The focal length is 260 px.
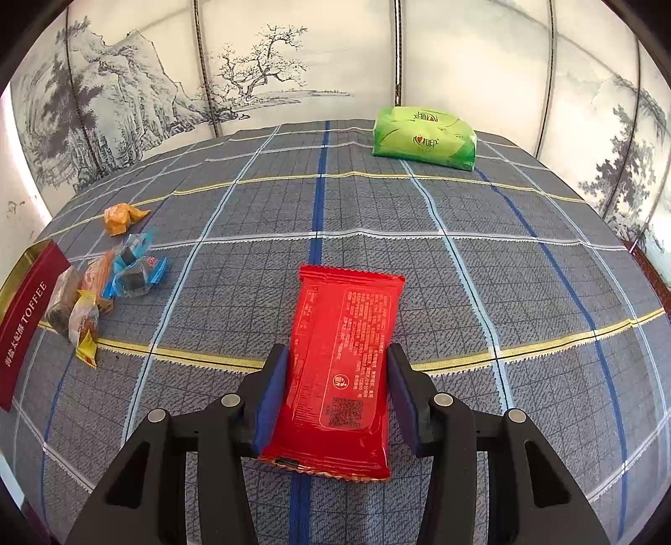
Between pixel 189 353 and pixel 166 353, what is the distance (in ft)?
0.061

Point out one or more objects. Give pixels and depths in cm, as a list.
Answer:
- red pack [345, 369]: 10.8 cm
- green pack [424, 138]: 26.8 cm

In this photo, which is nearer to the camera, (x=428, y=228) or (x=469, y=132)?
(x=428, y=228)

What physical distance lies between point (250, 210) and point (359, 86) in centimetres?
51.3

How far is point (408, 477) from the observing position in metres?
0.086

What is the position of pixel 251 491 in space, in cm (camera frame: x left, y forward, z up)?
(3.8, 8.3, -9.3)

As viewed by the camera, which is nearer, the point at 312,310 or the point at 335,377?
the point at 335,377

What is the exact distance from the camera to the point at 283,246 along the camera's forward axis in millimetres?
191

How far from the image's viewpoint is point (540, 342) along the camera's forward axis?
12.2cm

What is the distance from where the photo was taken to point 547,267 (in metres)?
0.165

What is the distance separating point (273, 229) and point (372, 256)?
8.7 cm

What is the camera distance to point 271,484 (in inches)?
3.38

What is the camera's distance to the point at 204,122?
21.60 inches

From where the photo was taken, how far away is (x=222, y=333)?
5.56 inches

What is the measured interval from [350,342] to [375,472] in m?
0.060

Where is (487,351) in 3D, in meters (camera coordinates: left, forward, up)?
(-0.084, 0.124, -0.038)

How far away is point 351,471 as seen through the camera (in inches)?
3.37

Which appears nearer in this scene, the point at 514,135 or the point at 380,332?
the point at 380,332
